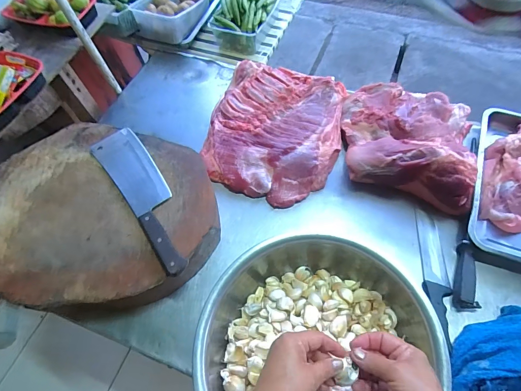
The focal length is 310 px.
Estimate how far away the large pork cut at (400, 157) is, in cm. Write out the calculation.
Opposite edges: (345, 155), (476, 156)
True size ~ 30.5 cm
Size in pixels = sqrt((476 - 345)**2 + (156 - 155)**2) = 131 px
Depth = focal length * true size / size in pixels = 310 * 30.5 / 131 = 72.2 cm
